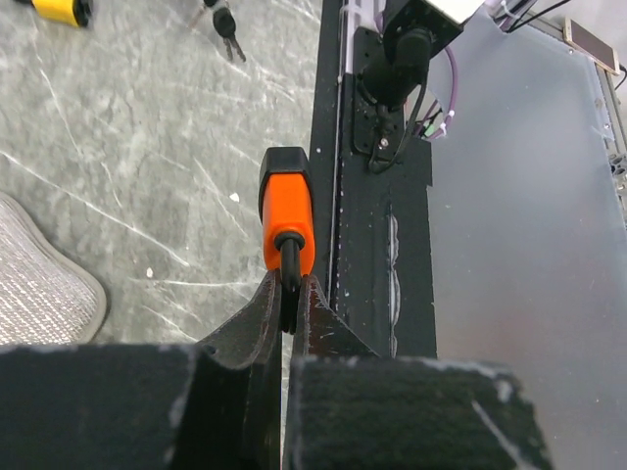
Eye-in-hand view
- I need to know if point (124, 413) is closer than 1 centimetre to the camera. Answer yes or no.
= no
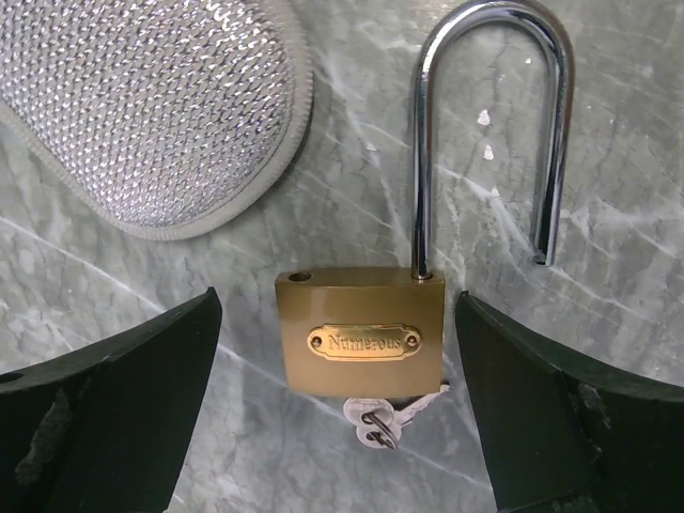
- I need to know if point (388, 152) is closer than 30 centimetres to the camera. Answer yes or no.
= yes
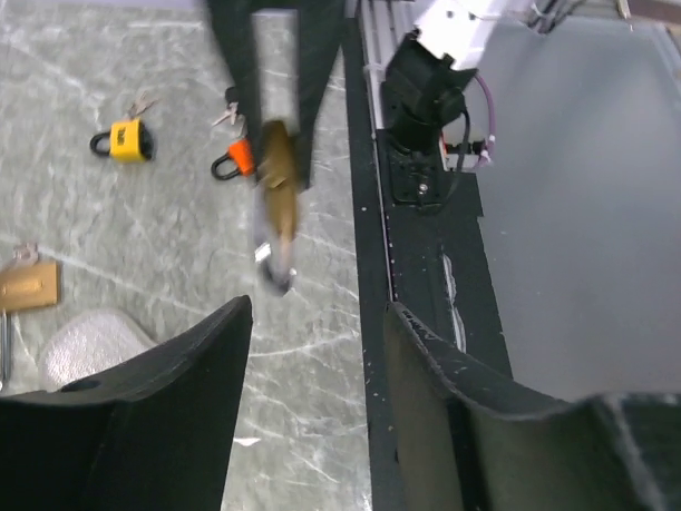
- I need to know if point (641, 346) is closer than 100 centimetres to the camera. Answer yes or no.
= yes
